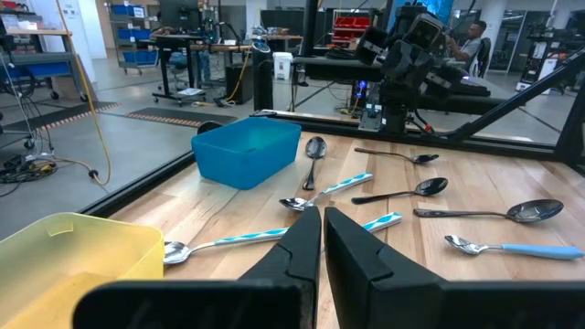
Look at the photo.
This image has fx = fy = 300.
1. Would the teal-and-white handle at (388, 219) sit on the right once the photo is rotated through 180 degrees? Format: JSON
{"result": "no"}
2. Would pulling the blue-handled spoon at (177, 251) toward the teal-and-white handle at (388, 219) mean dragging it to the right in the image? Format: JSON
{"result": "yes"}
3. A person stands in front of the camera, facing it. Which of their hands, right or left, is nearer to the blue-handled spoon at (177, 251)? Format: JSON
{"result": "right"}
